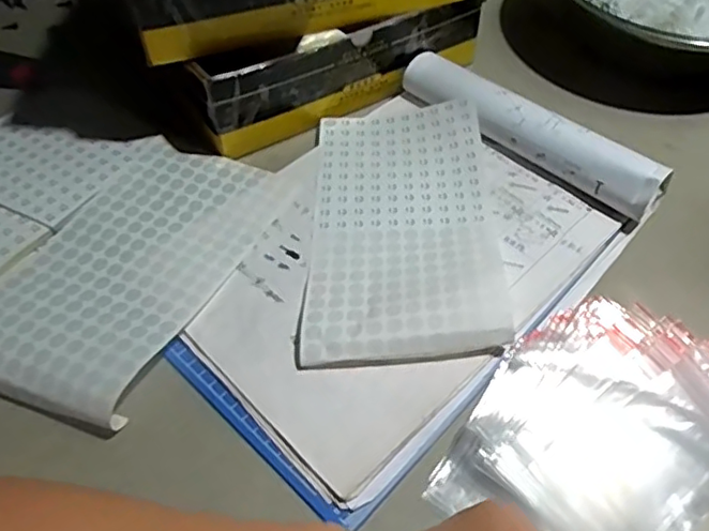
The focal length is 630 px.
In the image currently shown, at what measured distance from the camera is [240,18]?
421mm

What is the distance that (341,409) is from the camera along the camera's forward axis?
35.7 centimetres

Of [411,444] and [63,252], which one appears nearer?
[411,444]

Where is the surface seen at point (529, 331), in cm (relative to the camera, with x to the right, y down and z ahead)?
(10.9, 4.0, 38.1)

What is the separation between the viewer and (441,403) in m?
0.35

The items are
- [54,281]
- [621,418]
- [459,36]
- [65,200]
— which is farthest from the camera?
[459,36]

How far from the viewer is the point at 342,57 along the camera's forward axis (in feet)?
1.52

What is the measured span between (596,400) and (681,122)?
11.58 inches

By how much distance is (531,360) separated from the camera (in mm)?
362

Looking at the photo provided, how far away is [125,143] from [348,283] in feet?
0.69

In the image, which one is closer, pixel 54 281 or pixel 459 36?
pixel 54 281

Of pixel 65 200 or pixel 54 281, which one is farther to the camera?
pixel 65 200

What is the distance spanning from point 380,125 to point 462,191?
9.0 centimetres

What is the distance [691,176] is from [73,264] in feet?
1.46

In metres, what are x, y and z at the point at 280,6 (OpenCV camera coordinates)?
(-0.050, -0.176, 0.424)

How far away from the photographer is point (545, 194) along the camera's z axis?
0.44m

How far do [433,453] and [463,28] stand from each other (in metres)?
0.35

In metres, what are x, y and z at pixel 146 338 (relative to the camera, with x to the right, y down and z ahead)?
(-0.118, 0.041, 0.370)

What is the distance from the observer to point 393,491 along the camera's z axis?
334 millimetres

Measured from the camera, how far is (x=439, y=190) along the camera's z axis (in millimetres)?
448

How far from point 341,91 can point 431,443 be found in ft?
0.92

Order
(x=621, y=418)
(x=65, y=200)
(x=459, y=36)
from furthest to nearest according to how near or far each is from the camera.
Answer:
(x=459, y=36) → (x=65, y=200) → (x=621, y=418)

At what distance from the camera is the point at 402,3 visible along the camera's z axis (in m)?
0.46
